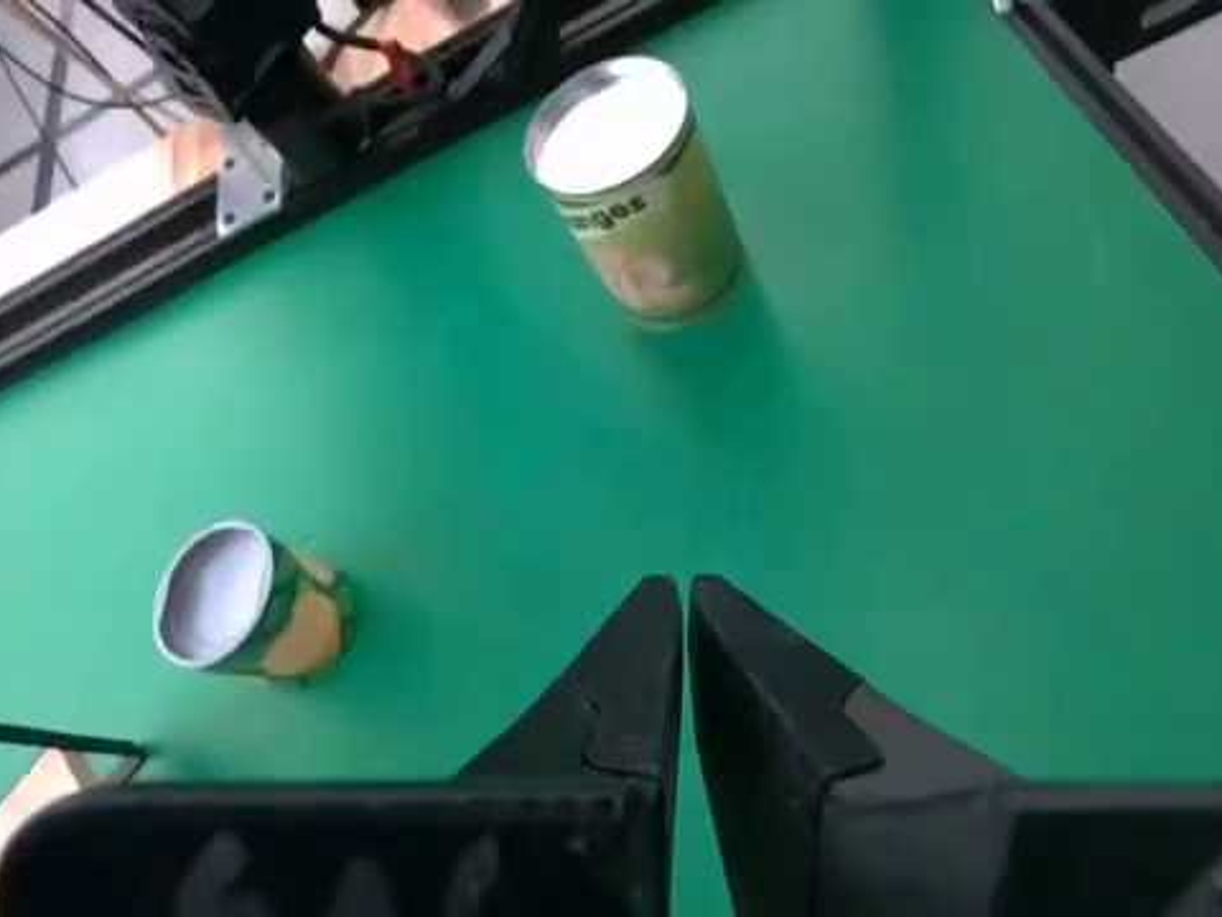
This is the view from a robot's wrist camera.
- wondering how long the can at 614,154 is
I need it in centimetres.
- The overall length of the can at 614,154 works out to 10.9 centimeters.
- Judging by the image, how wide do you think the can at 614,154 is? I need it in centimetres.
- To fit around the can at 614,154, the fingers should spread 5.9 centimeters.
